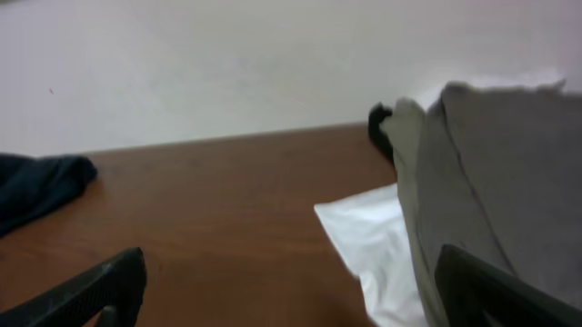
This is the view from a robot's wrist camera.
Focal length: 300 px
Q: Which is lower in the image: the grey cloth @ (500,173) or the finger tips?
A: The finger tips.
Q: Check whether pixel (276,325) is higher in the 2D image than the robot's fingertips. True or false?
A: False.
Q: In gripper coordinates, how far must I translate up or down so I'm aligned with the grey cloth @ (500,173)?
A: 8.4 cm down.
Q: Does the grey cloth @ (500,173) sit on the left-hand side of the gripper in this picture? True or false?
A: False.
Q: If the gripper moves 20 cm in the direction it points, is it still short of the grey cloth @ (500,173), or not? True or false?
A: True.
